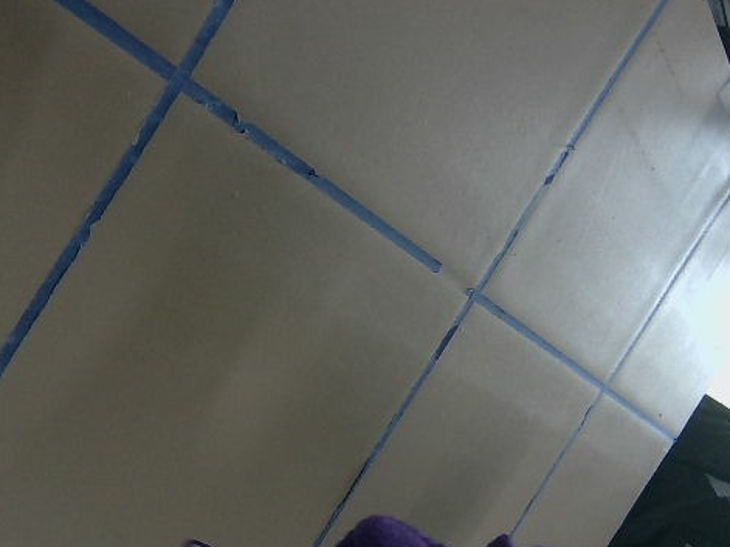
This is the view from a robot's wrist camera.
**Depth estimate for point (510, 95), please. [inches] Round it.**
25

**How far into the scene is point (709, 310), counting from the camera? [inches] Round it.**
46

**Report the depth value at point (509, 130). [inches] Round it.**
26

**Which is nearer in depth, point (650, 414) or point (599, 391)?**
point (599, 391)

